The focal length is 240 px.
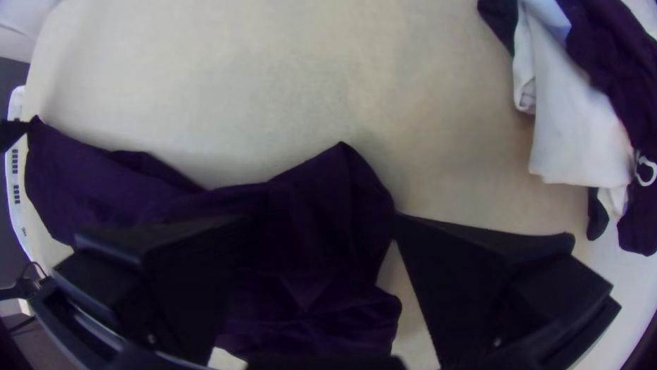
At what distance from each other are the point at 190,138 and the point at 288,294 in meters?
0.137

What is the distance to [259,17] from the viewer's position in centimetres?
15.0

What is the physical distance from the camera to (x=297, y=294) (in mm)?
145

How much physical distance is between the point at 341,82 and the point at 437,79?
0.072 m

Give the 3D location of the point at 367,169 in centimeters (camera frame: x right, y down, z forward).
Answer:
(2.3, -0.9, 14.2)

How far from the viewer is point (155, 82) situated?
16.0 centimetres

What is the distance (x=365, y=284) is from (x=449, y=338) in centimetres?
8.5

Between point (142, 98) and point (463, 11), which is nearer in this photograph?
point (463, 11)

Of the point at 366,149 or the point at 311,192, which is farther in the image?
the point at 366,149

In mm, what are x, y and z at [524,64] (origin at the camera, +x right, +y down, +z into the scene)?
(150, -86, 120)

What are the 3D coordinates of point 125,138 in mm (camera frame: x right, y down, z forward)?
(-196, -38, 168)

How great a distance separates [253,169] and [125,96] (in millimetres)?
163

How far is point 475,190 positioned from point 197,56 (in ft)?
0.814

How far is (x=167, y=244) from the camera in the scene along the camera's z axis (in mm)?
52

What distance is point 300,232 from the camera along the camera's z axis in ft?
0.465

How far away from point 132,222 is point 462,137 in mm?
267

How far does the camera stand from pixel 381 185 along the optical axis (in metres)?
0.144

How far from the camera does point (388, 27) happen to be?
0.488 ft

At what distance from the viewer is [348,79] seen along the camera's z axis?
0.513 ft

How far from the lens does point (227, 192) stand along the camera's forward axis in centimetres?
14.0
